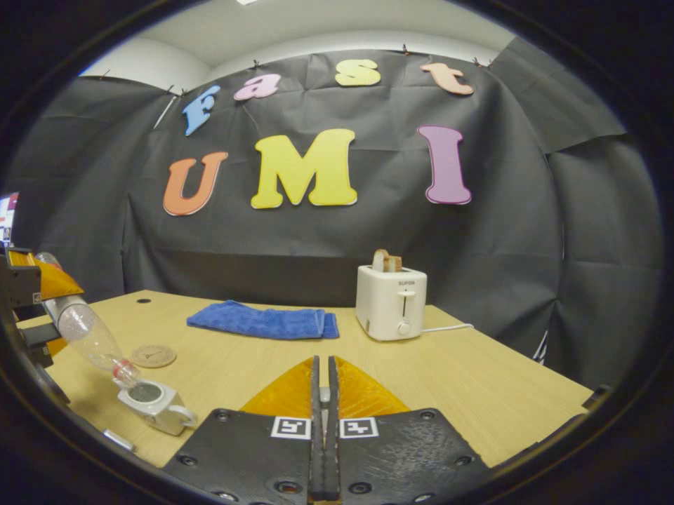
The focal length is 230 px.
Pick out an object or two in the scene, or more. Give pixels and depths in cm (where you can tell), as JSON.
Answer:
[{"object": "folded blue towel", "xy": [261, 321], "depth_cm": 53.0}, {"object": "white toaster", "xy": [391, 301], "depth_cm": 44.8}, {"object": "bottle", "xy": [86, 334]}, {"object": "teapot", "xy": [156, 403]}, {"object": "wooden table", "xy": [472, 379], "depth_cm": 26.4}]

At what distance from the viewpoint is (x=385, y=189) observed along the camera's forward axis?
68.3cm

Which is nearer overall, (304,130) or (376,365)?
(376,365)

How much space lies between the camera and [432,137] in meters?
0.627

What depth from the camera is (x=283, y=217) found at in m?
0.758

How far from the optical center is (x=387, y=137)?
68.2 centimetres

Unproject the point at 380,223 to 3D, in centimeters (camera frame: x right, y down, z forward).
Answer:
(13.2, -10.3, 69.4)

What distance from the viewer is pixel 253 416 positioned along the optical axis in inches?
2.34

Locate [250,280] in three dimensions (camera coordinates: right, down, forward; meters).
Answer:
(-0.309, 0.110, 0.781)

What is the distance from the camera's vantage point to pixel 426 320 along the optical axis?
0.577m

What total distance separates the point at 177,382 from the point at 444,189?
0.825 m

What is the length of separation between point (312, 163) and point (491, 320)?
85.0cm

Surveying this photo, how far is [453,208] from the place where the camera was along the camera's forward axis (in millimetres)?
642

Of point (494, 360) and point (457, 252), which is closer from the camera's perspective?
point (494, 360)

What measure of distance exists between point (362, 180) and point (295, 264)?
1.226ft

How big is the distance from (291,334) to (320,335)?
0.212ft

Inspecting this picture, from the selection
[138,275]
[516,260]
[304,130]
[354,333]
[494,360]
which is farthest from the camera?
[138,275]

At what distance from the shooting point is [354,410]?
0.073 m
